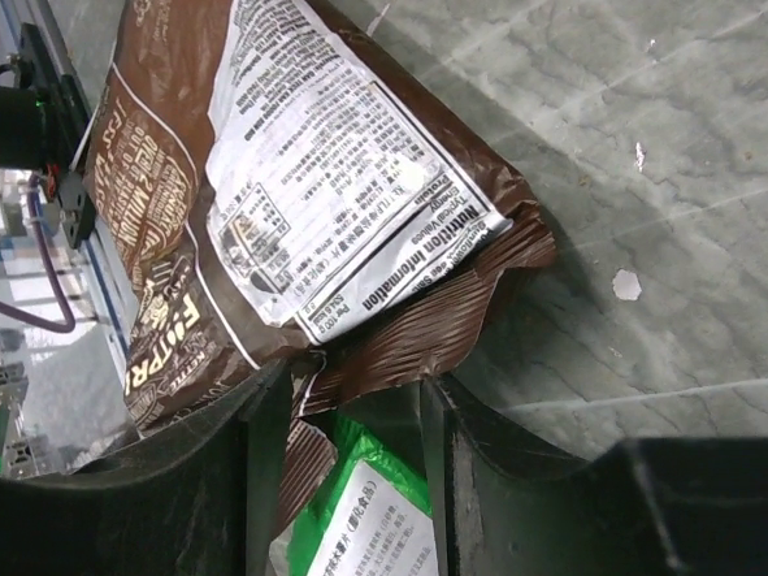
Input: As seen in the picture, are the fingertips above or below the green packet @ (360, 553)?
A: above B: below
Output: A
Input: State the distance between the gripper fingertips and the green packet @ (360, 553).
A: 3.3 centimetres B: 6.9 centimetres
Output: B
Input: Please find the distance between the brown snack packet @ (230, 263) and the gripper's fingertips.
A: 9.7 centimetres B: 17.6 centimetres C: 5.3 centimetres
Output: C
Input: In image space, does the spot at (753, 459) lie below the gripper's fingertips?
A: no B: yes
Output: B
